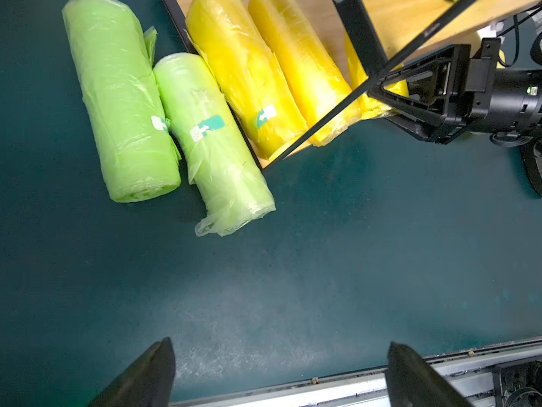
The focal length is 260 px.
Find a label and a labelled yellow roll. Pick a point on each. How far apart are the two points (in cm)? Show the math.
Label: at (210, 124), depth ≈ 20.3 cm
Labelled yellow roll: at (372, 109), depth ≈ 26.8 cm
Gap across the image ≈ 15.6 cm
Depth gap = 26.8 − 20.3 = 6.5 cm
Total distance = √(gap across the image² + depth gap²) = √(15.6² + 6.5²) = 16.9 cm
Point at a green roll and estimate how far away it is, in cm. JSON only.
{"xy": [140, 157], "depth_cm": 17.9}
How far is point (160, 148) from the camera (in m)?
0.19
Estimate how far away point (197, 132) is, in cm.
20.2
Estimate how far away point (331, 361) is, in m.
0.27
